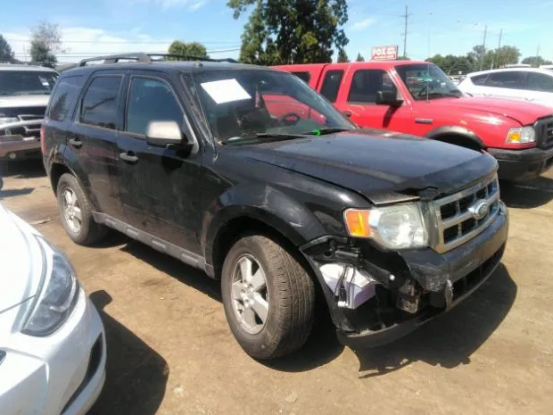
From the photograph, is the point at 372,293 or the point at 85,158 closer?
the point at 372,293

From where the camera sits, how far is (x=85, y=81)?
4.51 m

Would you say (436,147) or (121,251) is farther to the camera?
(121,251)

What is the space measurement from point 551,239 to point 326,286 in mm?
3538

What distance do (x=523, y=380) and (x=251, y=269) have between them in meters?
1.73

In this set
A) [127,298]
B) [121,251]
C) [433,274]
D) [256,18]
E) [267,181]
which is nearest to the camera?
[433,274]

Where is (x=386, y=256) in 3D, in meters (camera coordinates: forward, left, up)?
(2.30, -0.55, -0.24)

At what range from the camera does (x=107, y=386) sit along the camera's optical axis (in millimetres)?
2766

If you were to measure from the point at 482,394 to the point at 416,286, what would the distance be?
840 mm

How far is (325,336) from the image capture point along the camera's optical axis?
3.20 meters

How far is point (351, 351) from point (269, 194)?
1.22 metres

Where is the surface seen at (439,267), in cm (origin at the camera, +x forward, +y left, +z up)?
(233, -82, -30)

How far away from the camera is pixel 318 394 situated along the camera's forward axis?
104 inches

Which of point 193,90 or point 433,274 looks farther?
point 193,90

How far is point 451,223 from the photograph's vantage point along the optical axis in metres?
2.53

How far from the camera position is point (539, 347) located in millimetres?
3000

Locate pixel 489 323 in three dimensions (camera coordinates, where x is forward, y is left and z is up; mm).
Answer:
(3271, -1507, -821)

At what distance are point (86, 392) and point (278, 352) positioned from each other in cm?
108

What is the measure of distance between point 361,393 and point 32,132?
834cm

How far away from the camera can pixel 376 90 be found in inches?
261

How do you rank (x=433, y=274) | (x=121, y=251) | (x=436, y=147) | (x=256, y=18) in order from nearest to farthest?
(x=433, y=274), (x=436, y=147), (x=121, y=251), (x=256, y=18)

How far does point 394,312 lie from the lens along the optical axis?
94.8 inches

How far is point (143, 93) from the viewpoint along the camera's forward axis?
3.75 metres
